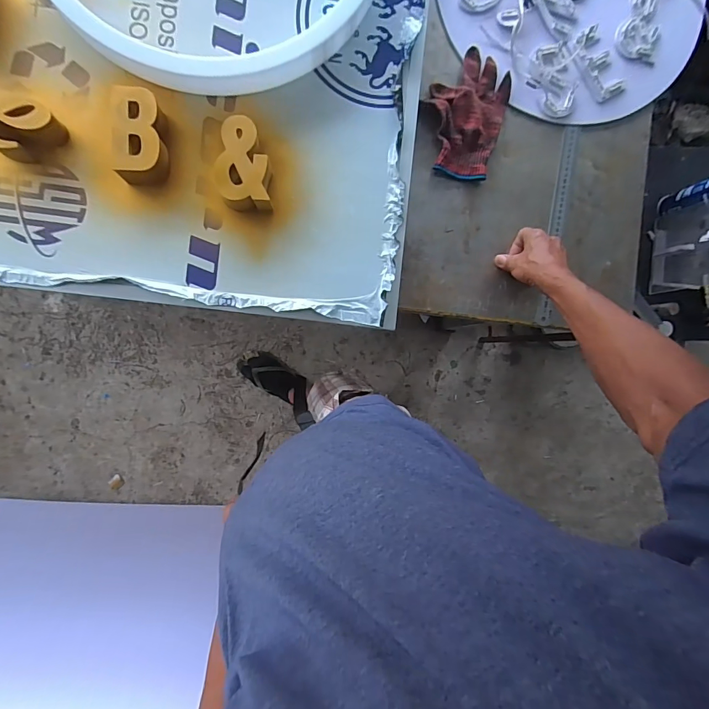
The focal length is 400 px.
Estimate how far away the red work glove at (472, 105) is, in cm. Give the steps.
Opposite edges: (478, 49), (440, 175)
Actual size: about 20.3 cm
Size in pixels = sqrt((478 - 440)^2 + (175 - 49)^2) = 132 px
Depth = focal length * actual size / size in pixels = 400 * 20.3 / 132 = 61.5 cm
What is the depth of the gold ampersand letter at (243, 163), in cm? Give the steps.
Opposite edges: (240, 114), (244, 211)
Actual size: about 13.4 cm
Size in pixels = sqrt((244 - 240)^2 + (211 - 114)^2) = 97 px
Depth = focal length * actual size / size in pixels = 400 * 13.4 / 97 = 55.3 cm
